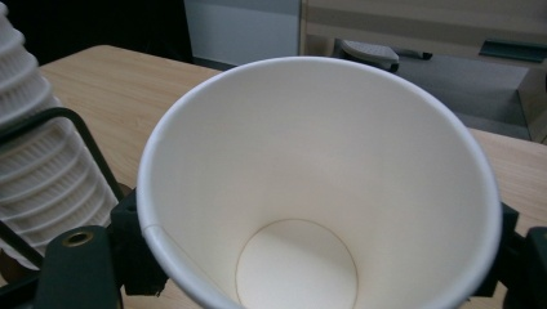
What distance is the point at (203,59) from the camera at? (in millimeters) 1813 millimeters
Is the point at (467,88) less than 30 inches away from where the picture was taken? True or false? false
